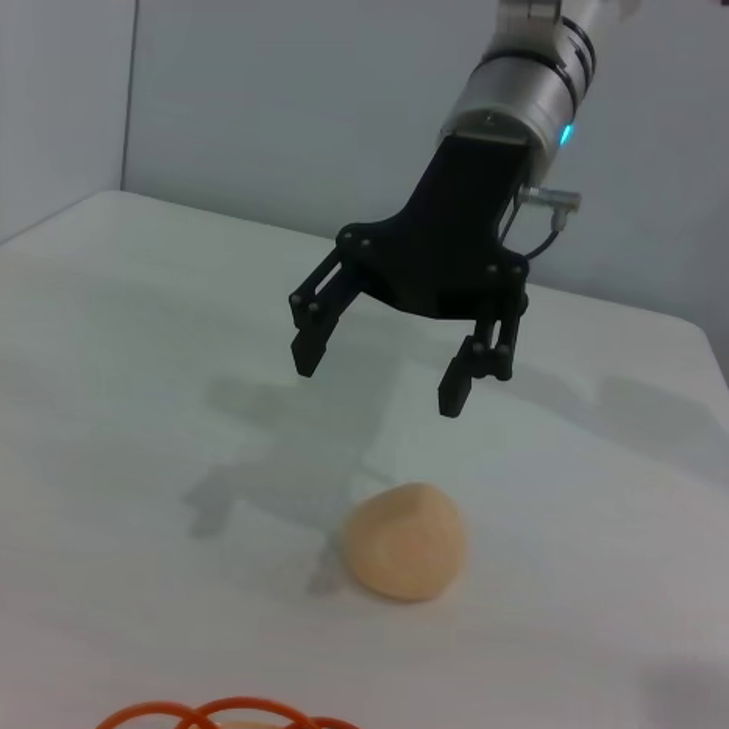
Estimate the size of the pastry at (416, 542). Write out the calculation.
Physical size ≈ 6.2 cm
Opposite edges: (339, 542), (467, 542)
Size in pixels = 467 - 339 = 128 px
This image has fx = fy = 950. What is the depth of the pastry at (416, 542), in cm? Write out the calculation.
Depth = focal length × physical size / size in pixels = 950 × 6.2 / 128 = 46.0 cm
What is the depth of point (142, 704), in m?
0.372
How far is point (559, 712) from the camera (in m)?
0.407
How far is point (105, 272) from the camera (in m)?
0.768
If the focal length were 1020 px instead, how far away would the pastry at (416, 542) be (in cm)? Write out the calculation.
Depth = focal length × physical size / size in pixels = 1020 × 6.2 / 128 = 49.4 cm
